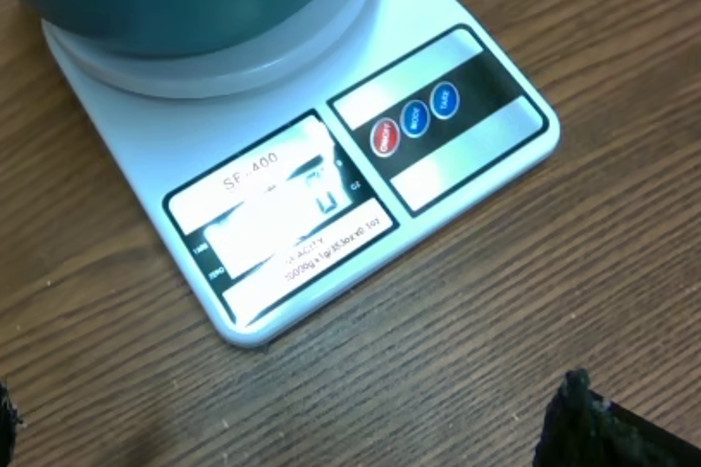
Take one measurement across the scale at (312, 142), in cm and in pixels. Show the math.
Real span ≈ 14.9 cm
Edge pixels: (136, 194), (453, 0)
Span in pixels = sqrt((453 - 136)^2 + (194 - 0)^2) = 372 px
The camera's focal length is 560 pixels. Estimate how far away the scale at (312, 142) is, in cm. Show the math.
Depth = focal length * real span / span in pixels = 560 * 14.9 / 372 = 22.4 cm
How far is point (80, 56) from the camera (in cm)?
21.4
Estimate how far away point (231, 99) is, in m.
0.215
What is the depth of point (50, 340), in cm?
20.7
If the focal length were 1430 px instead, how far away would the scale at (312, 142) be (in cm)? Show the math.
Depth = focal length * real span / span in pixels = 1430 * 14.9 / 372 = 57.3 cm
